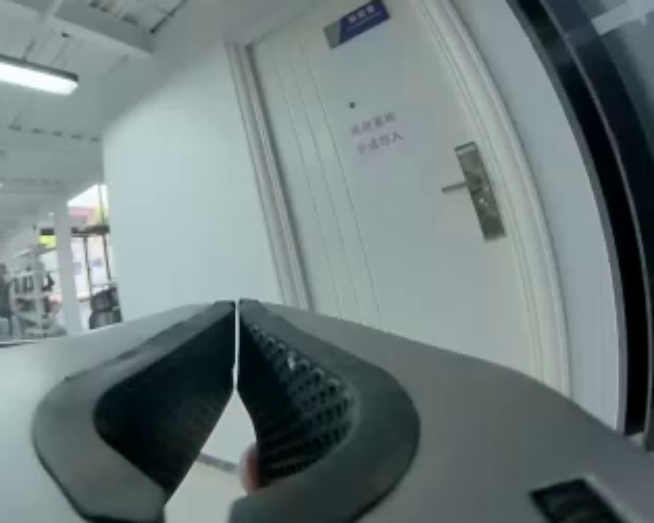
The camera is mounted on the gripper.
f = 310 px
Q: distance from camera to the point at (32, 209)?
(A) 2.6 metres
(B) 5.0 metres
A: A
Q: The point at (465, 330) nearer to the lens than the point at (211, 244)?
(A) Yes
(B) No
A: A
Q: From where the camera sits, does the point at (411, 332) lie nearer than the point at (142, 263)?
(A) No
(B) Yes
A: B
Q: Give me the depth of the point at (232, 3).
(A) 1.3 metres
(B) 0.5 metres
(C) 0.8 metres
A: A
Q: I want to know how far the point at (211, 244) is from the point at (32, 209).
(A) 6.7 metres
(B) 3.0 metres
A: B
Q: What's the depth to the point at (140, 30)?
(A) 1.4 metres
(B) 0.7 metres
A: A
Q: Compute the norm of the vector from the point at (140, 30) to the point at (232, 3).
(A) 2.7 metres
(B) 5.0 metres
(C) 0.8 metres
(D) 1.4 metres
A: C
